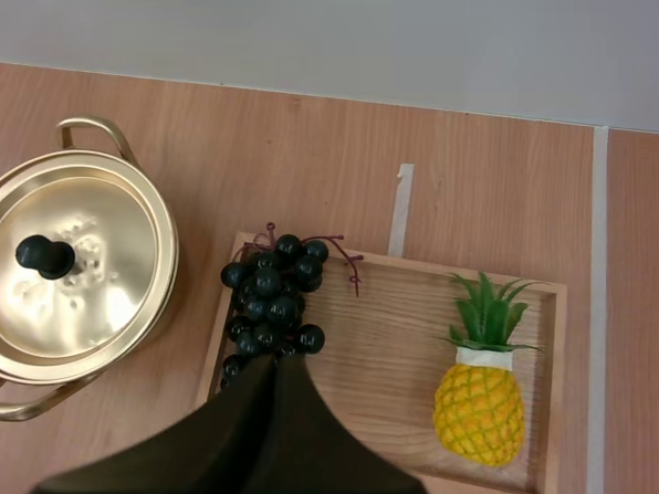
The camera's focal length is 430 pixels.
Question: distance the reddish stem at (343, 256) and the spot at (607, 191)
Answer: 23.5cm

Question: Give the depth of the reddish stem at (343, 256) relative to the camera.
Answer: 34.9cm

Question: Is it the spot at (63, 254) or the spot at (355, 117) that's closer to the camera?
Answer: The spot at (63, 254)

Question: Hey, which is nearer the camera, the spot at (167, 250) or the spot at (110, 145)?
Answer: The spot at (167, 250)

Question: Tell me the distance between the spot at (63, 254) and the spot at (236, 82).
Answer: 22.6cm

Question: How far off is the spot at (453, 380) from whoever took this picture?
Answer: 28.7cm

Question: Depth reading at the spot at (607, 191)?
Answer: 36.7cm

Question: How far away from the viewer does the spot at (236, 82) sit?
Answer: 41.7cm

